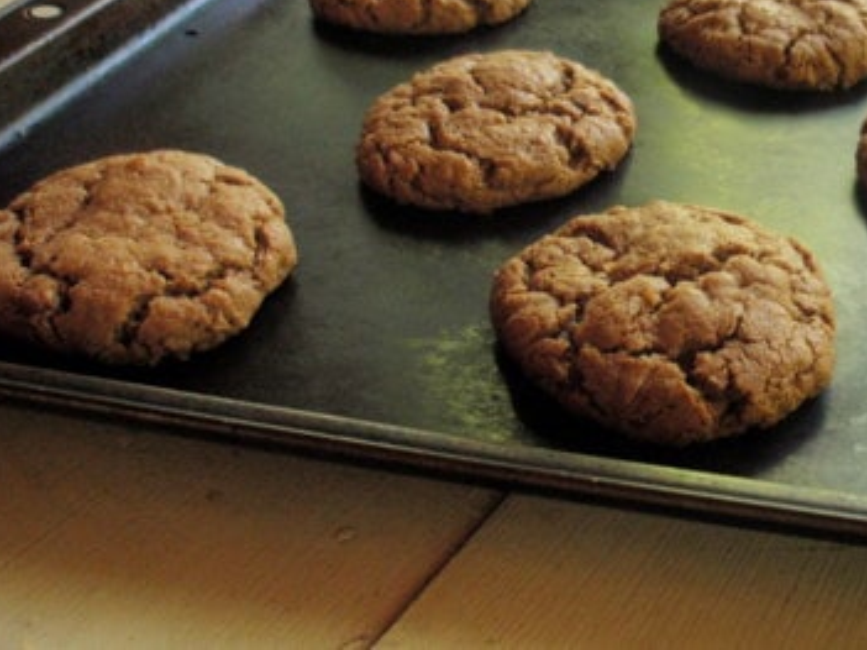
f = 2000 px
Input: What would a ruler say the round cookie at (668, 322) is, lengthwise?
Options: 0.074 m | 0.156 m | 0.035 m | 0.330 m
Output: 0.074 m
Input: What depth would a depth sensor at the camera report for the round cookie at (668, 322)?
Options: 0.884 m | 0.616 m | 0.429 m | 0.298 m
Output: 0.429 m
